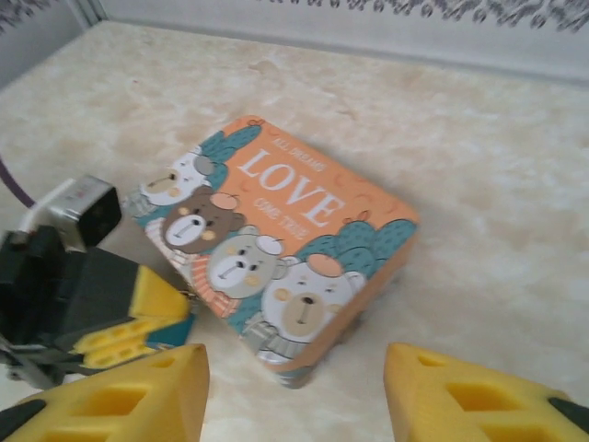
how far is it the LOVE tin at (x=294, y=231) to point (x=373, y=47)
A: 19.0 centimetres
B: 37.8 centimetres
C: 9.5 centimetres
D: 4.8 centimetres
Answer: B
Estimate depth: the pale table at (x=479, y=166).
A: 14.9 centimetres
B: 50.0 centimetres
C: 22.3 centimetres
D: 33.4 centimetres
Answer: D
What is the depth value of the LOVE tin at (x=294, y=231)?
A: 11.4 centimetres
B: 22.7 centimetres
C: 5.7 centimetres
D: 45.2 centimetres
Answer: B
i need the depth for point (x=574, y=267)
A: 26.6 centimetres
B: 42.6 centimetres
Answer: A
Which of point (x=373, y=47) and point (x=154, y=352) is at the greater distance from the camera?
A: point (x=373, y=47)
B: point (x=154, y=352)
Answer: A
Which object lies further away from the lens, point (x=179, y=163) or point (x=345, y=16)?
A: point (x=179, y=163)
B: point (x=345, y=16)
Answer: B
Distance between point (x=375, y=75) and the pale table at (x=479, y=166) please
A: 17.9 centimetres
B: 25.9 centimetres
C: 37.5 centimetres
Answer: A
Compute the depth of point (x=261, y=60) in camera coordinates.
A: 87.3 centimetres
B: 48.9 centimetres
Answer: B
